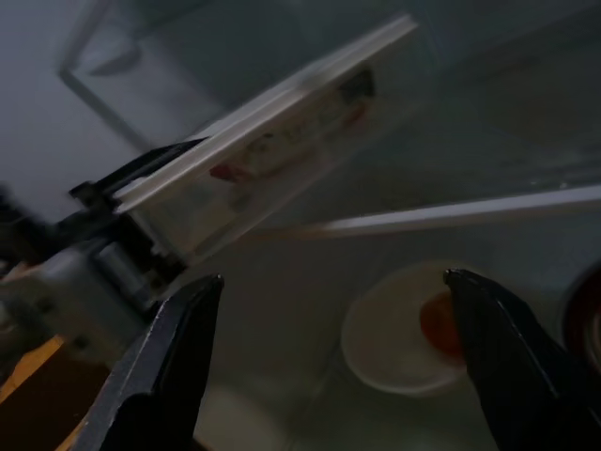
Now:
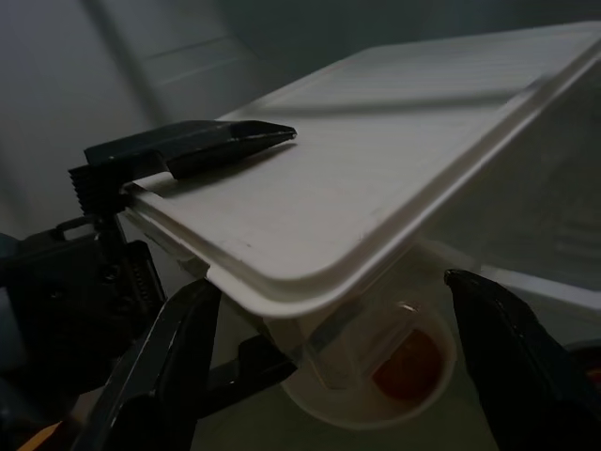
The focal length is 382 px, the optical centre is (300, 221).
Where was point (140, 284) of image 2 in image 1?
moved
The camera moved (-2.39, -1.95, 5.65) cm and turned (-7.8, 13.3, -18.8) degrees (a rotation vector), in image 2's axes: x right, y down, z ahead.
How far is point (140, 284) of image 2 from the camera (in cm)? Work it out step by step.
In image 1: it moved, so can't triangulate
Depth by eye ≈ 14.6 cm
